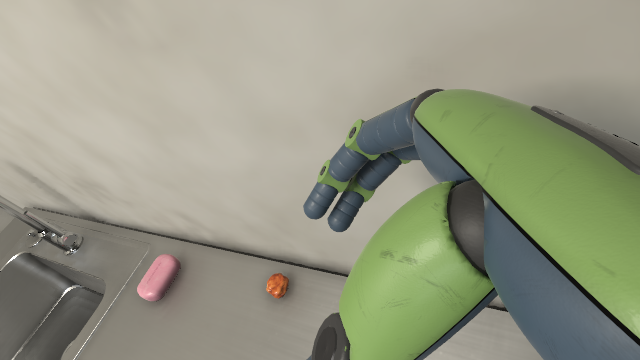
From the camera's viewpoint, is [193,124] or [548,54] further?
[193,124]

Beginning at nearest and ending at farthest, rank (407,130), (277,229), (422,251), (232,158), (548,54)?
1. (422,251)
2. (407,130)
3. (548,54)
4. (232,158)
5. (277,229)

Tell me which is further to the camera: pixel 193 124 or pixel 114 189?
pixel 114 189

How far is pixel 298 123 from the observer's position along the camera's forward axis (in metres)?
0.303

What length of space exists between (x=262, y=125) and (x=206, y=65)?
0.068 metres

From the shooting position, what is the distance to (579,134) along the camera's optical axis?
72 millimetres

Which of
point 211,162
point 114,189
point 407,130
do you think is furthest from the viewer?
point 114,189

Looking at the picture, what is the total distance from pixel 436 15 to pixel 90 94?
1.231 feet

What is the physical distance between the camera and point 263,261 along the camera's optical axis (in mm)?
623

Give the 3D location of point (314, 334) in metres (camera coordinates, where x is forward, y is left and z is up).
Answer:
(0.504, 0.008, -0.213)

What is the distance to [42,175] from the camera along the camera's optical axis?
2.526ft

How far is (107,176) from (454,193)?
65.3 centimetres

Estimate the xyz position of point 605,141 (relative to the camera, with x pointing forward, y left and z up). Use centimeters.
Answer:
(6.8, -5.3, 0.7)

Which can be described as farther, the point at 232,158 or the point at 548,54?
the point at 232,158

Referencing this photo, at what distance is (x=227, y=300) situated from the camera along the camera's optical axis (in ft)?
1.970

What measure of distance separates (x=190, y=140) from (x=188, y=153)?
0.032 m

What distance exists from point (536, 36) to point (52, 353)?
120.1 centimetres

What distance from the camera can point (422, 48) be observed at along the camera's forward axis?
206mm

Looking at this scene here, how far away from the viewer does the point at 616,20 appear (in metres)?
0.160

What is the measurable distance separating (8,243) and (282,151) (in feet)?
3.627

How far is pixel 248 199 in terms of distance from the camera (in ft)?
1.533

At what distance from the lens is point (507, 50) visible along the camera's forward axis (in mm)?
189

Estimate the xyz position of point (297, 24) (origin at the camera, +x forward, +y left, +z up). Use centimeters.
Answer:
(22.4, 1.4, 9.6)
